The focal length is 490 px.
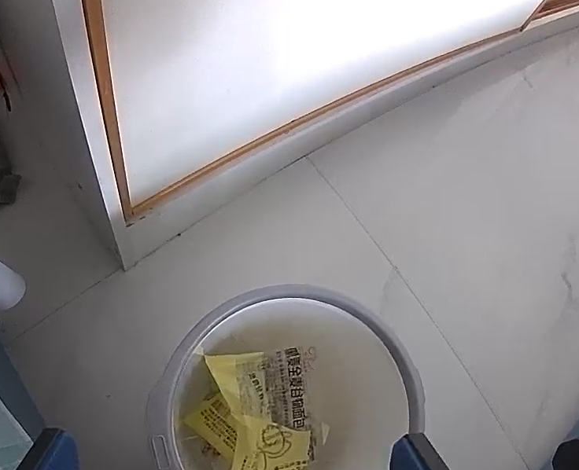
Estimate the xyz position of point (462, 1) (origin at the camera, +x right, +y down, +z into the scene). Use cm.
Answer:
(22.3, -30.1, 53.6)

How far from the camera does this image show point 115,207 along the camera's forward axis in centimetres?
42.8

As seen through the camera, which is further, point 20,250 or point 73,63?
point 20,250

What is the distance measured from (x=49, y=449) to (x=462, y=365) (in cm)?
63.1

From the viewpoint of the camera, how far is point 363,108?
66.6 centimetres

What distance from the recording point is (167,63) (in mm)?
311

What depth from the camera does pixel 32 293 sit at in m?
0.534

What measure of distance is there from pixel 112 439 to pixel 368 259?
0.400 meters

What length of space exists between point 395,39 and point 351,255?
0.287 metres

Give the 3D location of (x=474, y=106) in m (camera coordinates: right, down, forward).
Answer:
(0.339, -0.243, 0.825)

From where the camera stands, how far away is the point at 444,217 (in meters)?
0.711

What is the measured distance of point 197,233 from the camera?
611 mm

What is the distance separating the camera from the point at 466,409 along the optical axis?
60.6 centimetres

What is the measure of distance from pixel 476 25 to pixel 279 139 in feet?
1.211

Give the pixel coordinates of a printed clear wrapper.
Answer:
(291,390)

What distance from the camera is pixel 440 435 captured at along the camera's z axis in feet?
1.912

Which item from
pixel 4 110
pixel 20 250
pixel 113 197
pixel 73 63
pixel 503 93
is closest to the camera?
pixel 73 63

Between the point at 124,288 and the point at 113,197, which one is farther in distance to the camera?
the point at 124,288
